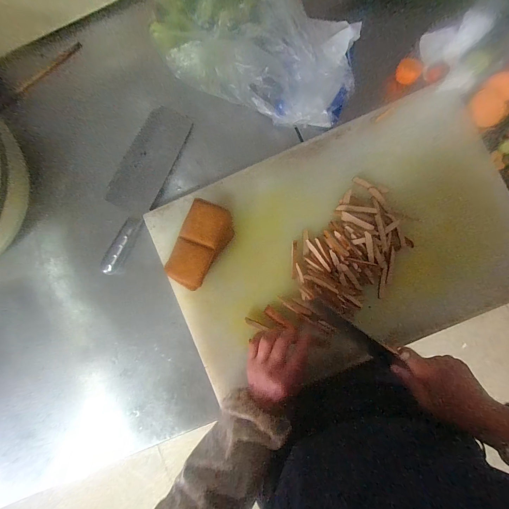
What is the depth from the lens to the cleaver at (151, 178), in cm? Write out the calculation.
Opposite edges: (184, 115), (102, 272)
True span across the view ≈ 32.2 cm
Apparent span = sqrt((184 - 102)^2 + (272 - 115)^2) = 177 px
Focal length ≈ 250 px
Depth = focal length * true span / apparent span = 250 * 32.2 / 177 = 45.5 cm
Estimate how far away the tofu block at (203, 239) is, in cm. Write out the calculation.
Opposite edges: (220, 205), (182, 286)
True span across the view ≈ 14.1 cm
Apparent span = sqrt((220 - 182)^2 + (286 - 205)^2) = 89 px
Depth = focal length * true span / apparent span = 250 * 14.1 / 89 = 39.6 cm
